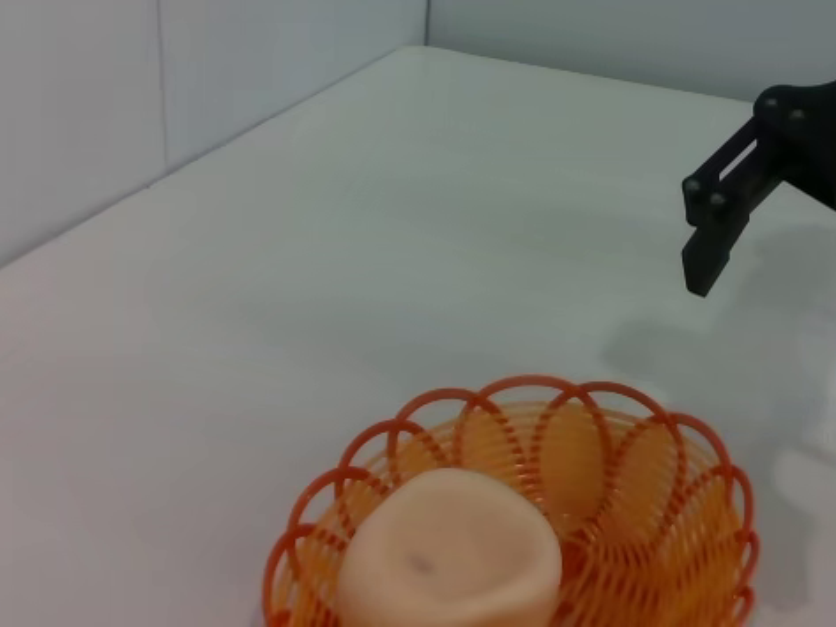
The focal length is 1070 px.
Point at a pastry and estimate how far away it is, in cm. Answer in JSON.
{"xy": [449, 559], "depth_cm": 30.1}
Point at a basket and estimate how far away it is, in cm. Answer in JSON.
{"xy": [686, 521], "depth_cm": 37.1}
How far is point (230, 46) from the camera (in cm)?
69.6
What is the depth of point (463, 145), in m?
0.752
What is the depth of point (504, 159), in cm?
73.4
